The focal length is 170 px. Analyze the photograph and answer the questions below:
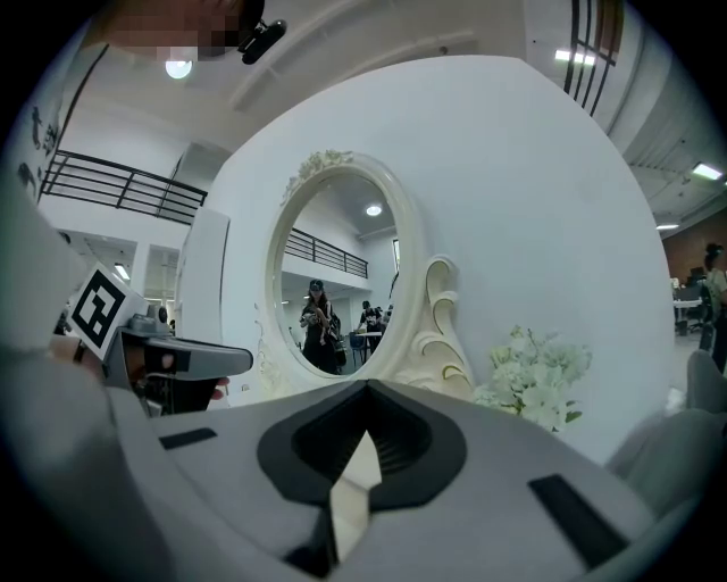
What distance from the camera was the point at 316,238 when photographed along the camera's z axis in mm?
492

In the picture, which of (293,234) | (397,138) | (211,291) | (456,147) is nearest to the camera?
(456,147)

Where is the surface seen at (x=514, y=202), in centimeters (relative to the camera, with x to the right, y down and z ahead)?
(27.4, -17.1, 24.0)

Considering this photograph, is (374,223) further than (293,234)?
No

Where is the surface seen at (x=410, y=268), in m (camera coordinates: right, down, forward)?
(0.074, -0.043, 0.286)

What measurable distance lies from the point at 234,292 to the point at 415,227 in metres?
0.89

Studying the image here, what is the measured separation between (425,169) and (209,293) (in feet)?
4.07

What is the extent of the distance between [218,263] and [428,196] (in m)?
1.22

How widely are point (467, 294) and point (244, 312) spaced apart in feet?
2.66

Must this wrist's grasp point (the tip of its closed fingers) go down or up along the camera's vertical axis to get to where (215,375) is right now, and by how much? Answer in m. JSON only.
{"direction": "down", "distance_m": 0.021}

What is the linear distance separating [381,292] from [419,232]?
0.14 m

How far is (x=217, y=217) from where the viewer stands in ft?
2.94

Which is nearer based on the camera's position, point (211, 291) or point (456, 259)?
point (456, 259)

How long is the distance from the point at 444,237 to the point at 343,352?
328mm

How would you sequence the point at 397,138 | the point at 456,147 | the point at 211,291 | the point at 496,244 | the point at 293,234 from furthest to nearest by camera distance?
the point at 211,291 > the point at 293,234 > the point at 397,138 > the point at 456,147 > the point at 496,244

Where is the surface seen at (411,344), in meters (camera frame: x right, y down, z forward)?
(0.075, 0.085, 0.278)

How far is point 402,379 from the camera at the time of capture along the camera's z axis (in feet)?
0.93

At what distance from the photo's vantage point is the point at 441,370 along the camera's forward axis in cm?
25.6

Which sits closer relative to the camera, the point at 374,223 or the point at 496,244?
the point at 496,244

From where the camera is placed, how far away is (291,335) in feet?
1.62

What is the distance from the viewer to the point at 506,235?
0.810 ft

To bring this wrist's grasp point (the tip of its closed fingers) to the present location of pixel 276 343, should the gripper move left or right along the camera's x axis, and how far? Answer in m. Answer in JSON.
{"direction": "left", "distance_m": 0.268}

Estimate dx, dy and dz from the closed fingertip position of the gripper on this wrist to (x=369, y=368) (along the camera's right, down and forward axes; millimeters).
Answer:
(12, 87, 201)

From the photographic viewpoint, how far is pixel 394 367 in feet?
0.94

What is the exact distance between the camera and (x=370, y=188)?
0.37 meters

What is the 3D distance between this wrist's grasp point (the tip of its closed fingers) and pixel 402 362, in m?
0.20

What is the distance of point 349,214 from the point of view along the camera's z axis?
42.9cm
